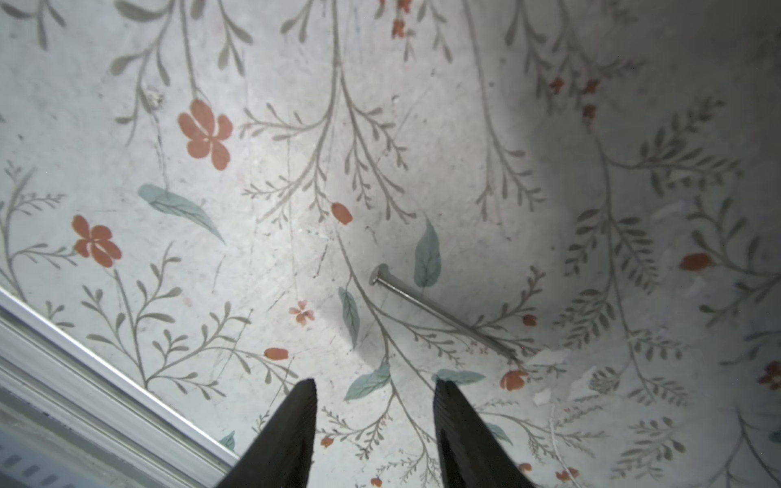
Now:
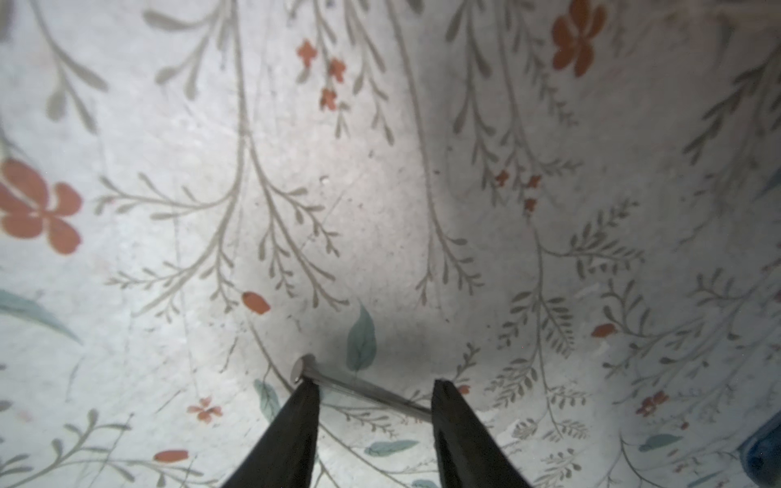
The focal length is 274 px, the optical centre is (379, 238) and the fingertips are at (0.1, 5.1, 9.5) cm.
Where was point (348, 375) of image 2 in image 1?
[416, 291]
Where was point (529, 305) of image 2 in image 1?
[597, 225]
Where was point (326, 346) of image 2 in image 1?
[396, 259]
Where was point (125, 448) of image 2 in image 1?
[245, 340]
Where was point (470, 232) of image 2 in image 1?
[528, 143]
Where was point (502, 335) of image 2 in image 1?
[569, 260]
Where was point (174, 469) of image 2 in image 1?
[278, 367]
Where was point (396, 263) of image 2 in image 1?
[457, 176]
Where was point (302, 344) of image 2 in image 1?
[377, 255]
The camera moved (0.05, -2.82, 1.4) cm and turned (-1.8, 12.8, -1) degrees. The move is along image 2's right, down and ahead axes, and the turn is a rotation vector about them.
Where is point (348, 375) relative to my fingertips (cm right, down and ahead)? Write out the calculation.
In image 1: (416, 291)
Lens distortion: small
Corrected for the turn = (416, 291) rotated by (1.8, -12.8, 1) degrees = (354, 282)
Disparity in y = 282 - 375 = -93 px
Pixels from centre = 282 - 238 = 44 px
Depth = (focal length * move down - pixels from centre * move ahead) / disparity = (274 * (-2.82) - 44 * 1.4) / (-93) = (-772.68 - 61.6) / (-93) = -834.28 / (-93) = 9.0 cm
Right of the camera ~ -1.0 cm
Down from the camera ~ 4.2 cm
Offset = (right, down, depth) - fingertips = (-1.0, 4.2, 9.0) - (0.1, 5.1, 9.5) = (-1.1, -0.9, -0.5) cm
Would the fingertips close on that exact spot? maybe
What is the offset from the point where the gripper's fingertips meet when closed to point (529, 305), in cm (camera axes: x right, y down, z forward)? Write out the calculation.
In image 1: (597, 225)
Lens distortion: small
Corrected for the turn = (597, 225) rotated by (1.8, -12.8, 1) degrees = (511, 221)
Disparity in y = 221 - 305 = -84 px
Pixels from centre = 221 - 238 = -17 px
Depth = (focal length * move down - pixels from centre * move ahead) / disparity = (274 * (-2.82) - (-17) * 1.4) / (-84) = (-772.68 - (-23.8)) / (-84) = -748.88 / (-84) = 8.9 cm
Right of the camera ~ 4.9 cm
Down from the camera ~ 2.0 cm
Offset = (right, down, depth) - fingertips = (4.9, 2.0, 8.9) - (0.1, 5.1, 9.5) = (4.8, -3.1, -0.6) cm
Would the fingertips close on that exact spot? no
